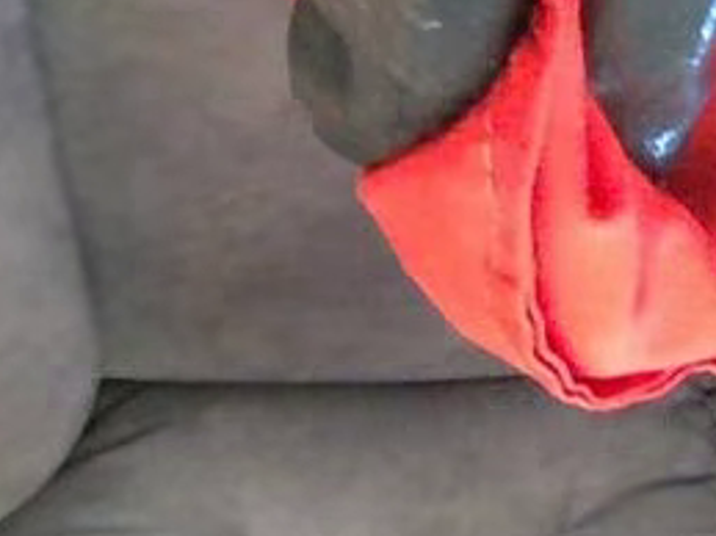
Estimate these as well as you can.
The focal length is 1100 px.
- Give me the depth of the point at (507, 534). Use millimetres.
- ~831 millimeters
- Tell me whether the point at (529, 122) is closer to the camera than the point at (219, 506). Write 1 for yes and 0 for no.
- 1
- Distance of the point at (42, 415) from the lens? Use millimetres.
- ~706 millimeters
- Please report the distance between the lens and the point at (106, 4). Use millimetres.
- ~506 millimeters
- What's the camera's distance to the point at (64, 435)? Use millimetres.
- ~756 millimeters
- Tell me how far into the scene the point at (247, 482) sits, measured from the camera. Use millimetres.
- ~802 millimeters
- How far is the point at (42, 415) away from the point at (219, 506)? Use millimetres.
- ~154 millimeters
